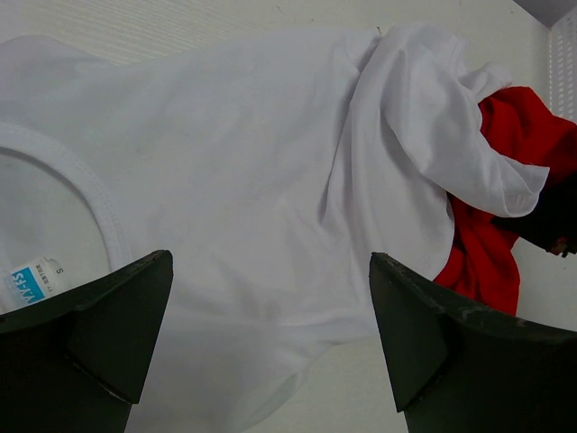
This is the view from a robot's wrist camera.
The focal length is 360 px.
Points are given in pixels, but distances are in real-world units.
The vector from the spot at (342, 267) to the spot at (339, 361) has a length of 83 millimetres.
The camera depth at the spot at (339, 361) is 315 millimetres.
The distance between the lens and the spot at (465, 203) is 382 millimetres.
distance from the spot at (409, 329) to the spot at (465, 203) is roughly 328 millimetres
